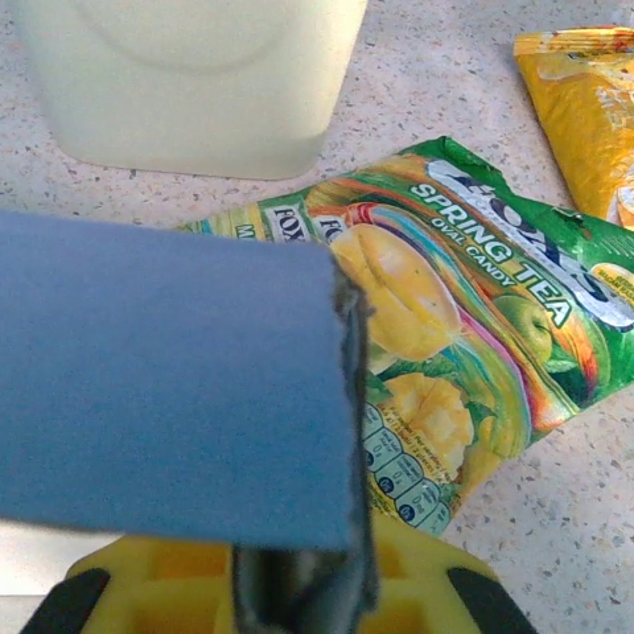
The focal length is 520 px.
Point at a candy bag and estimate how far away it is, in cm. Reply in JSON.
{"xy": [521, 309], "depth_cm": 16.2}
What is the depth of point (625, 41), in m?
0.27
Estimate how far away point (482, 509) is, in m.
0.17
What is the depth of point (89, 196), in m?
0.21
